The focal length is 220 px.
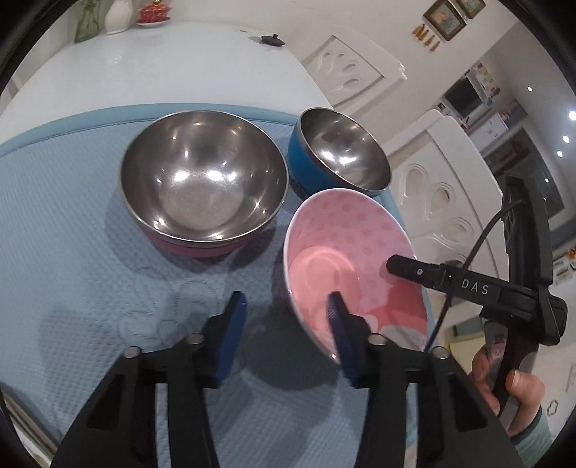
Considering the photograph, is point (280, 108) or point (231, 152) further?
point (280, 108)

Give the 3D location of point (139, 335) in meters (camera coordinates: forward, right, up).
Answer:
(0.116, -0.101, -0.067)

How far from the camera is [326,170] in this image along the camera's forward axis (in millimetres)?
172

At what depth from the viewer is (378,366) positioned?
0.061m

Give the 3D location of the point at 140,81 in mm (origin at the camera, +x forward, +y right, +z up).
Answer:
(208, -216, 237)

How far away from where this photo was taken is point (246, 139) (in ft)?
0.508

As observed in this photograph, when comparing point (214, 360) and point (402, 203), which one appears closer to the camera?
point (214, 360)

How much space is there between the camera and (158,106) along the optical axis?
192 millimetres

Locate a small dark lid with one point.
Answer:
[273,39]

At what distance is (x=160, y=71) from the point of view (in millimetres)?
232

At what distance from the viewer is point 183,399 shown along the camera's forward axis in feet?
0.152

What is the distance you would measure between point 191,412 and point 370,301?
18.0 cm

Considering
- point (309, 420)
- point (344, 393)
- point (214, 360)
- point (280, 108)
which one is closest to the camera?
point (214, 360)

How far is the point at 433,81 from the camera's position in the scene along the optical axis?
75.2 cm

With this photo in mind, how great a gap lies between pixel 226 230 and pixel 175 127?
0.295ft

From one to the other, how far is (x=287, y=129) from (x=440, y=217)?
28.1 cm

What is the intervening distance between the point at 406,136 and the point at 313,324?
35.2 cm

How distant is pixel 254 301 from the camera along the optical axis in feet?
0.530
